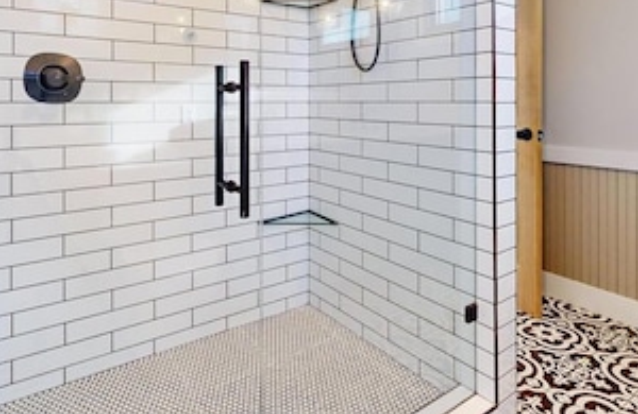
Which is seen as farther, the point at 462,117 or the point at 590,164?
the point at 590,164

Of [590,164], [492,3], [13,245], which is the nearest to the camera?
[492,3]

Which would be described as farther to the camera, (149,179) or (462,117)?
(149,179)

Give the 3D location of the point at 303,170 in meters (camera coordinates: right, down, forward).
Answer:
(-0.08, -0.19, 2.07)

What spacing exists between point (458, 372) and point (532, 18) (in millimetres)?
1631

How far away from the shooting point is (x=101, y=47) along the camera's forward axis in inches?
60.0

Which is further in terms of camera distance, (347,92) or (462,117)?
(347,92)

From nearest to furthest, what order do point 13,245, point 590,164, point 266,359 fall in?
point 13,245, point 266,359, point 590,164

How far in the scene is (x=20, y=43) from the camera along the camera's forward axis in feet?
4.55

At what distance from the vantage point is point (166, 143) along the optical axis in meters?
1.73

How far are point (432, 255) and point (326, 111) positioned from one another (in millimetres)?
792

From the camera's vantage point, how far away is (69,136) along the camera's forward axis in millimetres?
1533

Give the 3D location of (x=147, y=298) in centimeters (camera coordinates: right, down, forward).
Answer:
(-67, 34, 179)

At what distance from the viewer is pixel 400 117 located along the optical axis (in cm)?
166

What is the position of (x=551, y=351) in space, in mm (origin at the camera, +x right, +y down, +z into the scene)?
(969, 581, 1943)

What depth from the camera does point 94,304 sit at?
168 centimetres

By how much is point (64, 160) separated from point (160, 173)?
1.09 ft

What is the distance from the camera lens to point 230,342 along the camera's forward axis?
1.92 meters

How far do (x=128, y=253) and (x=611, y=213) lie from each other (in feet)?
7.18

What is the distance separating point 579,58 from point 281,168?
158 cm

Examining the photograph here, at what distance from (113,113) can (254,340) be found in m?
1.07

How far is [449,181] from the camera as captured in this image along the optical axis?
1505 millimetres

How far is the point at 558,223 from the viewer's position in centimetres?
240
